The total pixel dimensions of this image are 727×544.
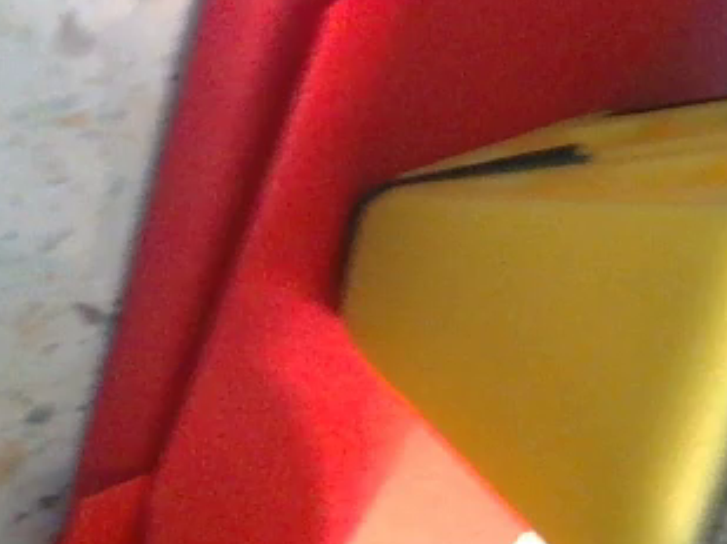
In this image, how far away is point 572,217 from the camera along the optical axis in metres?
0.069

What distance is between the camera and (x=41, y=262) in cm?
6.9

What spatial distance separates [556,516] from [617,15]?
0.062 metres

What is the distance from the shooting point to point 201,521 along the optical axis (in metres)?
0.087

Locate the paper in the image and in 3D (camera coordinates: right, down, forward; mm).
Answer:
(335, 166), at (-2, -9, 83)

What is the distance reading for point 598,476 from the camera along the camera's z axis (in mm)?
68

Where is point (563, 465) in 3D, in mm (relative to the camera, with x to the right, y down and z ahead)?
(16, 15, 70)

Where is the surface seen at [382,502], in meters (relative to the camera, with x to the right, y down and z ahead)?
(0.002, 0.027, 0.107)

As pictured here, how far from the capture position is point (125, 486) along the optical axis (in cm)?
8.0

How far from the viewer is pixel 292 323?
0.280 ft

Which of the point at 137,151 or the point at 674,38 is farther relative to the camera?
the point at 674,38

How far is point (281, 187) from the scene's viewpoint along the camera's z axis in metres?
0.079

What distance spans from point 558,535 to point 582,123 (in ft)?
0.164

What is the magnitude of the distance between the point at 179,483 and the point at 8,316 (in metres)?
0.024

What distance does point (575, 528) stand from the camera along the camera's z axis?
70 millimetres

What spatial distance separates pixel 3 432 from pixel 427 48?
0.164ft

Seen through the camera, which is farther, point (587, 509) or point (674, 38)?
point (674, 38)
